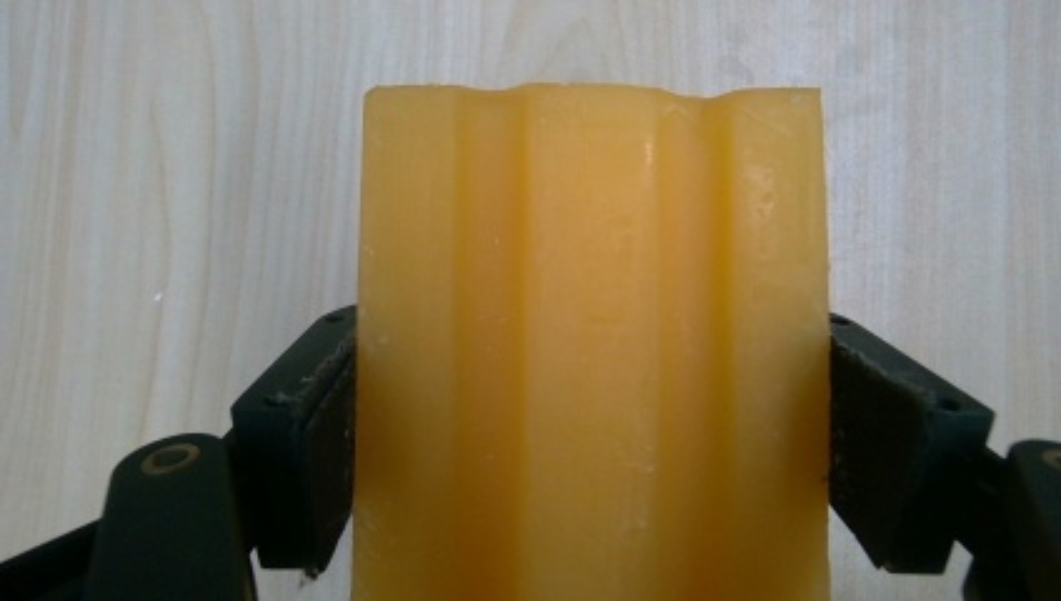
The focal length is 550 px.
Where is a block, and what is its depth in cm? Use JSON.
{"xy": [589, 274], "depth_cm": 7.2}
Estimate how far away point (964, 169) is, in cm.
16.3
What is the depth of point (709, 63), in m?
0.169
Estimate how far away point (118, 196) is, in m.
0.176
